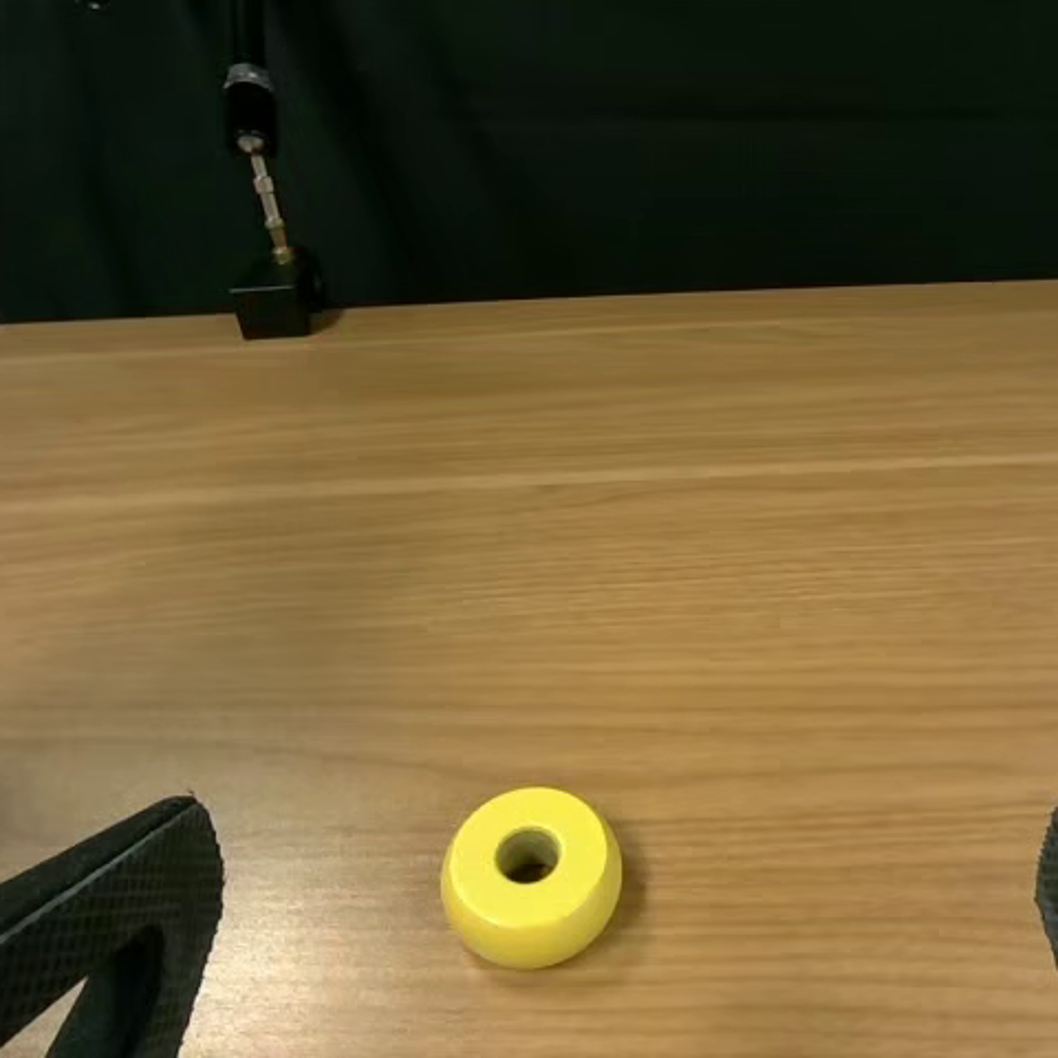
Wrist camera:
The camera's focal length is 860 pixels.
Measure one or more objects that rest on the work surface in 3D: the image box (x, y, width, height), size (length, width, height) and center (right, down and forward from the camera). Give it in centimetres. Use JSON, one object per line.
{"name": "yellow ring", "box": [441, 787, 181, 181], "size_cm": [4.5, 4.5, 2.2], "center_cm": [0.1, 9.9, 23.4]}

